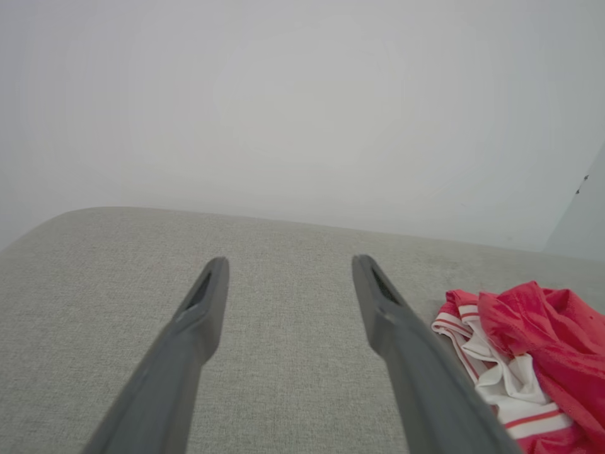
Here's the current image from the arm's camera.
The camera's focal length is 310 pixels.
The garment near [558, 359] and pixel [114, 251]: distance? About 43.6 centimeters.
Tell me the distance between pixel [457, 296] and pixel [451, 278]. About 5.9 centimeters.
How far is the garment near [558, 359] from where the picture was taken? Close to 22.3 centimeters.
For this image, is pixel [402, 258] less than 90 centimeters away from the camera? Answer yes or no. Yes.
